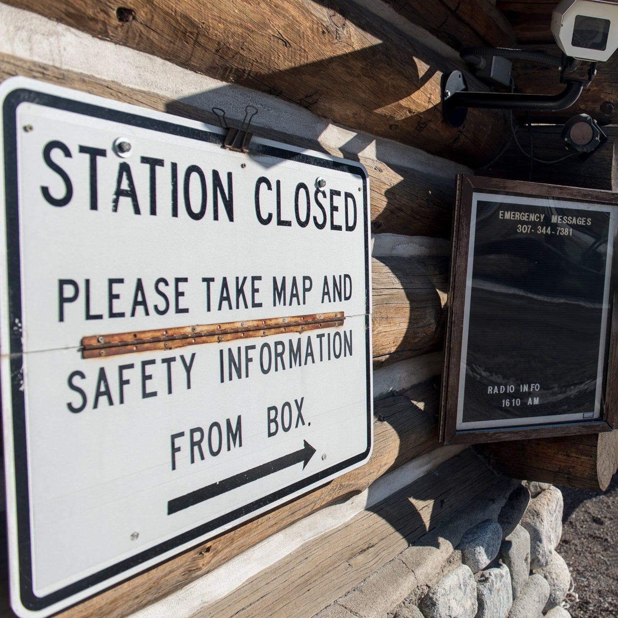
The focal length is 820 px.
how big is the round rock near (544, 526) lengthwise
In the real world, the longest dimension of the round rock near (544, 526) is about 0.3 metres.
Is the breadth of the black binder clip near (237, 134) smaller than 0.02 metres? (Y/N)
N
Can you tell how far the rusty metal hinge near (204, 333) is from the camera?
Relative to the camera, the rusty metal hinge near (204, 333) sits at a depth of 1.4 metres.
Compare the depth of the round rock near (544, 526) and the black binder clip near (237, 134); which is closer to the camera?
Of the black binder clip near (237, 134) and the round rock near (544, 526), the one nearer the lens is the black binder clip.
